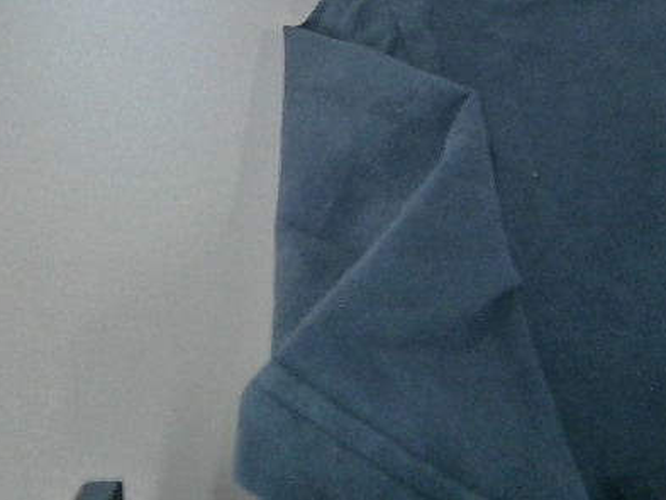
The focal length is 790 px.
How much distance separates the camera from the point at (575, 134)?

about 29.0 cm

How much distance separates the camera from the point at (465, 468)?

about 21.7 cm

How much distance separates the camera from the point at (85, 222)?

about 25.4 cm

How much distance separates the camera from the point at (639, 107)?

about 29.9 cm

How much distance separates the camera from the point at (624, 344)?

about 26.2 cm

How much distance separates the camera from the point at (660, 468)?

about 24.6 cm

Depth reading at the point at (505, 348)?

about 24.0 cm

